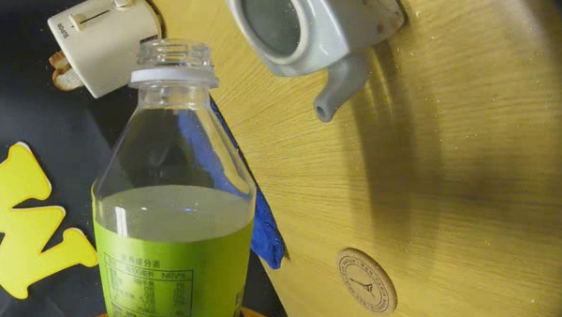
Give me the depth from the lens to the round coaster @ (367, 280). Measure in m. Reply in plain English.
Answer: 0.298 metres.
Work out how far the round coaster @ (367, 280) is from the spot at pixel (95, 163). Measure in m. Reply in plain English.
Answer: ~0.540 metres
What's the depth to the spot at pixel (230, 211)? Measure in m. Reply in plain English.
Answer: I'd say 0.090 metres.
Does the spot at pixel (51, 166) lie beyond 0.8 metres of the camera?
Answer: no
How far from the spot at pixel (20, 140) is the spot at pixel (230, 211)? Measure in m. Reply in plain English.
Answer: Roughly 0.634 metres in a straight line.
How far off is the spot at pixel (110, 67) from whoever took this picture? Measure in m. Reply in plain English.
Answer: 0.386 metres or so.
